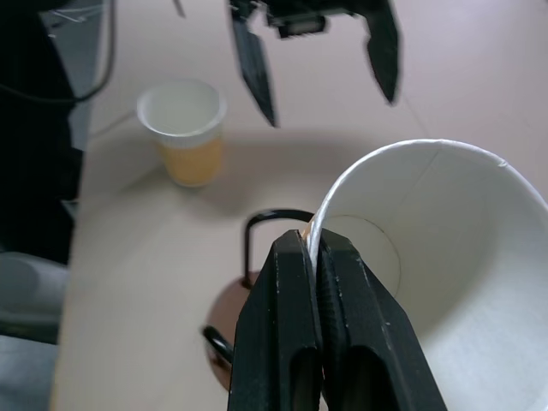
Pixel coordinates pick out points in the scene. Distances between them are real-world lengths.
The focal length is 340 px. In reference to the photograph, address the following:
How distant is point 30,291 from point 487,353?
0.499 m

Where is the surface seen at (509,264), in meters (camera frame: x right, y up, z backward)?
(0.074, -0.018, -0.104)

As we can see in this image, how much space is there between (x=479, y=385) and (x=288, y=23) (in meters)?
0.210

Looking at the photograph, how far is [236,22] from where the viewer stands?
7.82 inches

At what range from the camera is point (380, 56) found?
201 mm

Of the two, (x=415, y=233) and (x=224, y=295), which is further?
(x=224, y=295)

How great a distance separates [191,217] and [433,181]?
0.259 meters

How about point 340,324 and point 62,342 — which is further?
point 62,342

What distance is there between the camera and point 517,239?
99mm

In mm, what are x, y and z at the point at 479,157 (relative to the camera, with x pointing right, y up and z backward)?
(54, 12, -86)

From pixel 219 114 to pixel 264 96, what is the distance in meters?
0.100

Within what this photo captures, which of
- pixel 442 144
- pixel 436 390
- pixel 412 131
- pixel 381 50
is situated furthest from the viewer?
pixel 412 131

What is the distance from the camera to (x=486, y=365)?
103mm

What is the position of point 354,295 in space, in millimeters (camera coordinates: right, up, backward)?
(16, -17, -64)

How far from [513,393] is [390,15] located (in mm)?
197

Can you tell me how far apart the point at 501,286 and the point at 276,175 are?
10.55 inches

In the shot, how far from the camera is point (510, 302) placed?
0.104 metres

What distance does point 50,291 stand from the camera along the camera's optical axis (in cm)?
44.4

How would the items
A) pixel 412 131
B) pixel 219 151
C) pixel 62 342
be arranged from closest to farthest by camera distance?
pixel 62 342 < pixel 219 151 < pixel 412 131

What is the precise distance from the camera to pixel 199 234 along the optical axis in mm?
319

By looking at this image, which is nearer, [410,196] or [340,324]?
[340,324]

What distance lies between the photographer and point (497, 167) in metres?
0.087

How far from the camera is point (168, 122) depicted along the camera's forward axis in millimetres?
320
